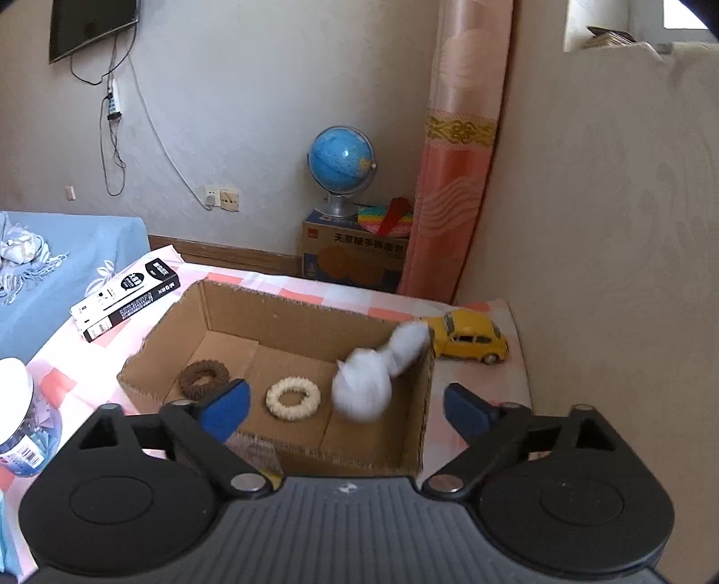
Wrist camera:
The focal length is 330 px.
**From where this photo was taken, how far away is the box located at (315, 324) (inches)?**
11.8 inches

**Tell me the distance from the camera to point (403, 151). Report lengths in inches.**
40.3 inches

**How far is point (264, 330) from where the picture was taken (inches)?**
12.6 inches

**Quick check: how far is the box located at (315, 324) from point (603, 117) (inches)?**
13.7 inches

